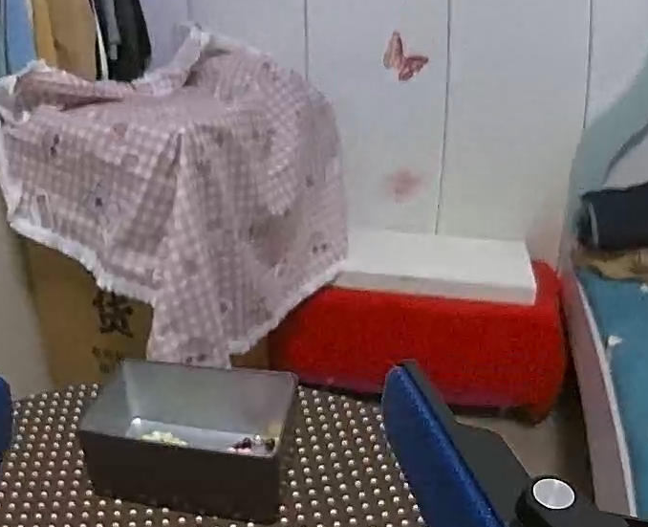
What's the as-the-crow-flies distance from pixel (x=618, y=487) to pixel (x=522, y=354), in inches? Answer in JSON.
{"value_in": 23.9}
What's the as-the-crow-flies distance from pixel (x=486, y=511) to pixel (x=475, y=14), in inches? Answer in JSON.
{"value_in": 62.6}
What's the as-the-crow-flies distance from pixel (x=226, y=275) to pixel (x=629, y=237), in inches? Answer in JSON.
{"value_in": 38.4}
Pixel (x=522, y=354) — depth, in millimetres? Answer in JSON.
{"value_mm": 1427}
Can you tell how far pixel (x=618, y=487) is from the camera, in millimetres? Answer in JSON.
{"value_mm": 835}
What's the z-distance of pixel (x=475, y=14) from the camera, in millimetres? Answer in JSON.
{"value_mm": 1461}
